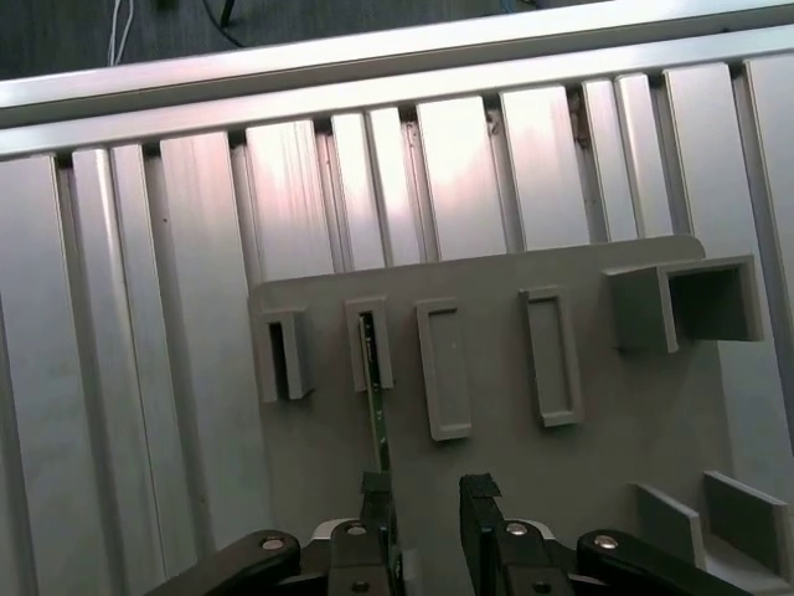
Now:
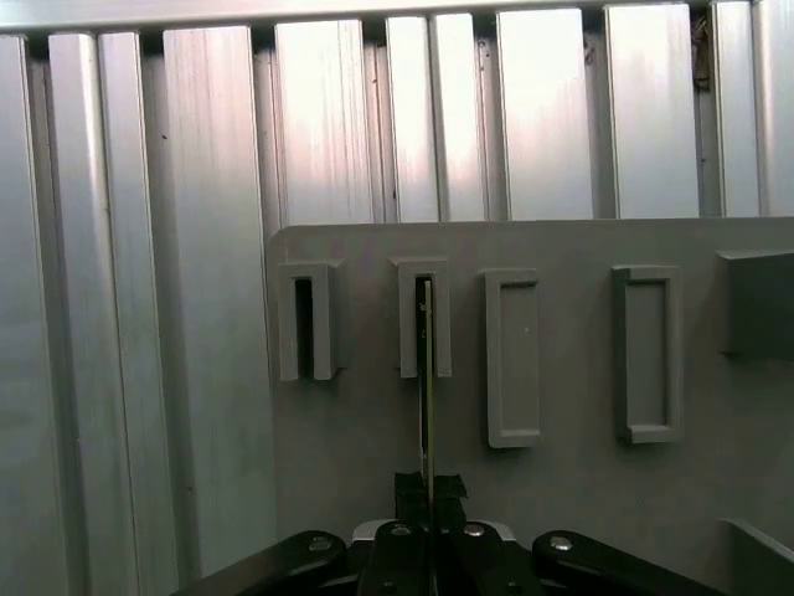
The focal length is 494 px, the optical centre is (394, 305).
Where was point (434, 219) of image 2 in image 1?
[380, 264]
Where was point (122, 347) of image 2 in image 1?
[141, 387]
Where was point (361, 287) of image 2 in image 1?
[325, 324]
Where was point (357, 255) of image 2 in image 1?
[320, 299]
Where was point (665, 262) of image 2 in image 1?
[562, 284]
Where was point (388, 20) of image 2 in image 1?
[333, 117]
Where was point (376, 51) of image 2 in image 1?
[327, 140]
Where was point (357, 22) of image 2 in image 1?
[309, 122]
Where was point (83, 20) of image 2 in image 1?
[97, 138]
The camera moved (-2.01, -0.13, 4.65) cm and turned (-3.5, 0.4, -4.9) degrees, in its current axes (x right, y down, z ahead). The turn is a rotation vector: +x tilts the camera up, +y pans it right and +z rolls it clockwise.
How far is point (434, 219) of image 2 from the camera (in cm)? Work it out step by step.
Match in image 1: (380, 264)
Lens distortion: small
Corrected for the turn = (380, 264) rotated by (3.5, -0.4, 4.9) degrees = (381, 232)
Shift in x = 381 - 434 = -53 px
Pixels from centre = 381 - 394 = -13 px
Depth = (focal length × move right - pixels from centre × move ahead) / shift = (494 × (-2.01) - (-13) × 4.65) / (-53) = (-992.94 - (-60.45)) / (-53) = -932.49 / (-53) = 17.6 cm
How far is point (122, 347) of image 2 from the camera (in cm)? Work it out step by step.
Match in image 1: (141, 387)
Lens distortion: small
Corrected for the turn = (141, 387) rotated by (3.5, -0.4, 4.9) degrees = (134, 335)
Shift in x = 134 - 122 = 12 px
Pixels from centre = 134 - 394 = -260 px
Depth = (focal length × move right - pixels from centre × move ahead) / shift = (494 × (-2.01) - (-260) × 4.65) / 12 = (-992.94 - (-1209)) / 12 = 216.06 / 12 = 18.0 cm
